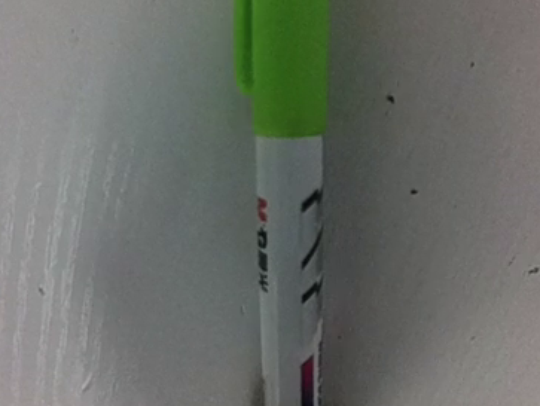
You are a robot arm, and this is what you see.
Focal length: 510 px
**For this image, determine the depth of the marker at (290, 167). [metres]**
About 0.073 m from the camera.

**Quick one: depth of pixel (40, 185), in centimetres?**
The camera is 8.7 cm from pixel (40, 185).

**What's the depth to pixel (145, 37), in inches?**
It's about 3.1 in away.

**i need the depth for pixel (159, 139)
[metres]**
The depth is 0.084 m.

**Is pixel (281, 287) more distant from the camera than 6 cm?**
Yes

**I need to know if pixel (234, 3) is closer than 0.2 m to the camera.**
Yes

